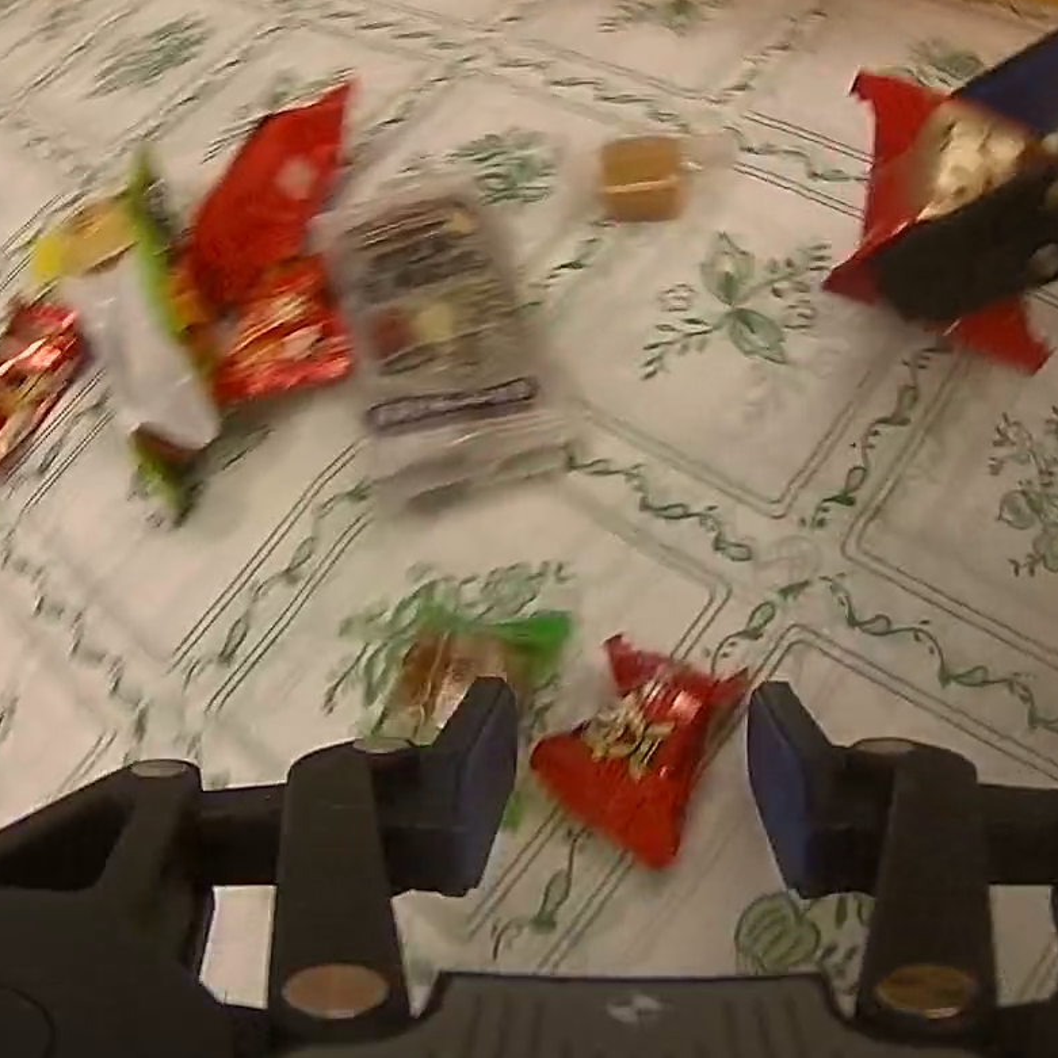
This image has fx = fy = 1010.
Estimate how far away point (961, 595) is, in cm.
18.3
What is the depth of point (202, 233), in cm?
23.9
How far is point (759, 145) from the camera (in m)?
0.254
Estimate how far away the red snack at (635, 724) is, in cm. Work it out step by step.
True size ≈ 3.1 cm
Edge pixels: (594, 828), (663, 657)
Apparent size = √((663 - 594)² + (828 - 657)²) = 184 px
Depth = focal length · true size / apparent size = 1010 · 3.1 / 184 = 17.0 cm
